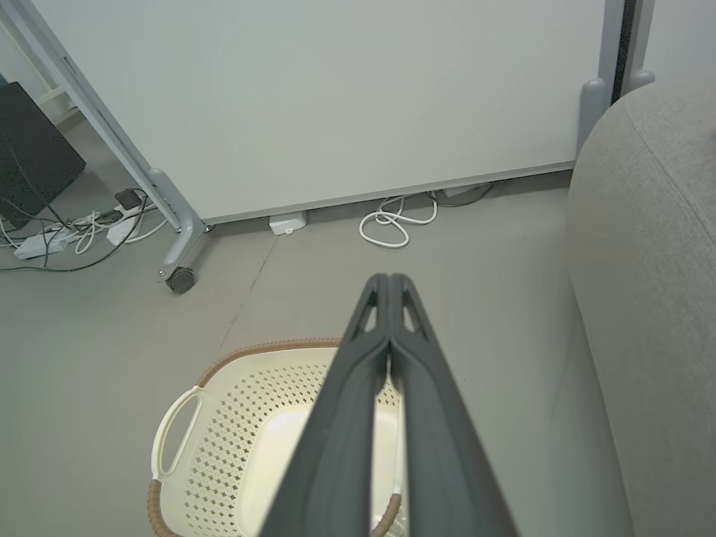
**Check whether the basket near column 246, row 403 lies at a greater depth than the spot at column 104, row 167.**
No

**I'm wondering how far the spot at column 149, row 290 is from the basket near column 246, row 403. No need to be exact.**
Looks like 58 centimeters.

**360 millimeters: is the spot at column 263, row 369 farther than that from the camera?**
Yes

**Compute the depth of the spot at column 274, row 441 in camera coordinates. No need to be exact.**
57 centimeters or so.

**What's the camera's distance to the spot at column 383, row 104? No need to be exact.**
The spot at column 383, row 104 sits about 69 centimeters away.

